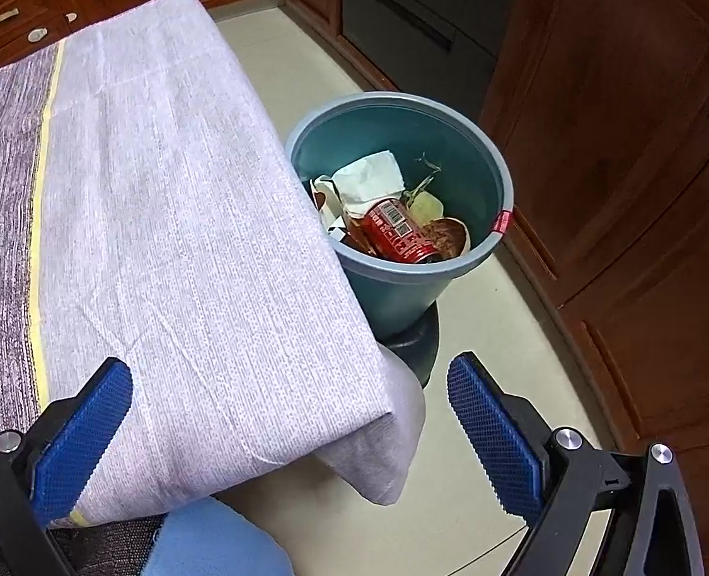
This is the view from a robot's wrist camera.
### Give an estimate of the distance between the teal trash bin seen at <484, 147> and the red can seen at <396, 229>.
13.6 cm or so.

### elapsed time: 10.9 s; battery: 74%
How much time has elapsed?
10.9 s

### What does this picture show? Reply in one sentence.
A gripper with blue pads is held near a cloth-covered table, with an open bin of rubbish standing on the floor beside wooden cabinets.

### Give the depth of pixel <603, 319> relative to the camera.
Pixel <603, 319> sits about 58.8 cm away.

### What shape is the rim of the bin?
Round

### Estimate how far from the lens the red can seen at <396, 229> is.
I'd say 42.4 cm.

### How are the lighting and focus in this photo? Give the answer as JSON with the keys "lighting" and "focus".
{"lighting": "bright enough to see clearly", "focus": "mostly sharp"}

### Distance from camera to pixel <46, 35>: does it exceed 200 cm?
No

